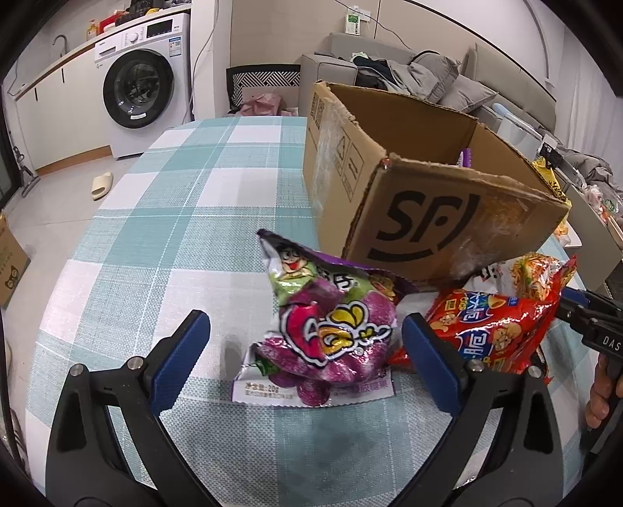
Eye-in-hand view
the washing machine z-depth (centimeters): 100.6
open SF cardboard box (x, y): 428,218
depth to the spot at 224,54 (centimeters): 126.1
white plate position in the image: Not visible.
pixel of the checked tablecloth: 175,218
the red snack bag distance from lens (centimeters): 9.5
